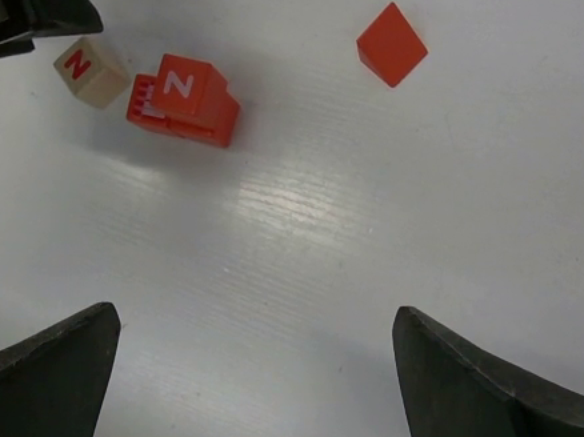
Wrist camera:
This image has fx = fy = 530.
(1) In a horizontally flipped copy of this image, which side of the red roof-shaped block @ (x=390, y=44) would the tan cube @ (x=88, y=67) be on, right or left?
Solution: right
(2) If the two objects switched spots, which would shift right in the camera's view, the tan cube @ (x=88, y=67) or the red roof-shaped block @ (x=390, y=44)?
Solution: the tan cube
